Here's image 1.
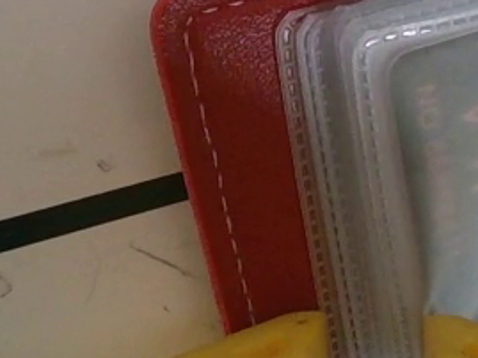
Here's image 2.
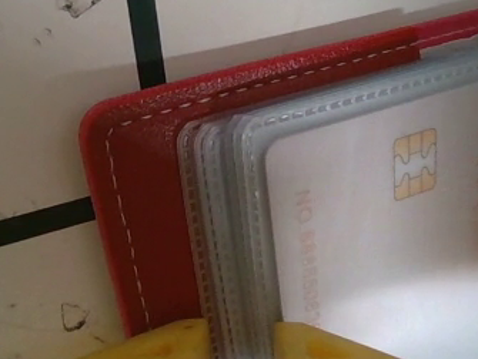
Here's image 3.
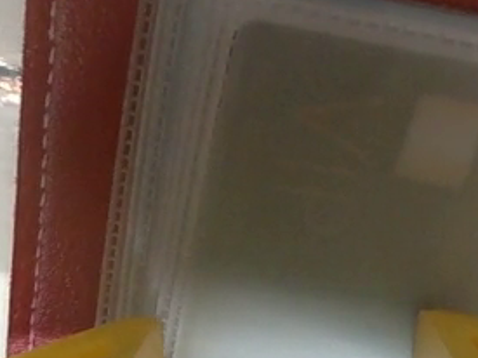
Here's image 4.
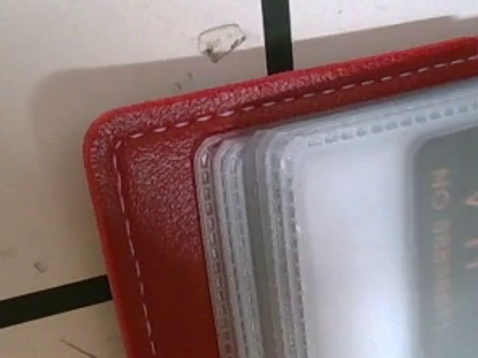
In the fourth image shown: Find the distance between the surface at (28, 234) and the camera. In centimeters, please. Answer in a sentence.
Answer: I'd say 8.1 cm.
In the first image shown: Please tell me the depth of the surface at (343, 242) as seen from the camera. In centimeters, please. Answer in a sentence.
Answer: I'd say 9.0 cm.
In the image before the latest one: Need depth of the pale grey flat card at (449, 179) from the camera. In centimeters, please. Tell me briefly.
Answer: Close to 8.1 cm.
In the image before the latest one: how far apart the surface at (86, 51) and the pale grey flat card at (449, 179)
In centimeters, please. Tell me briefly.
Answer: Close to 4.6 cm.
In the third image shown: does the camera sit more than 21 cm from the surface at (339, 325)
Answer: No
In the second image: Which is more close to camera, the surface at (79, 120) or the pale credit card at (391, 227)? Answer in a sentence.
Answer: The surface at (79, 120) is closest.
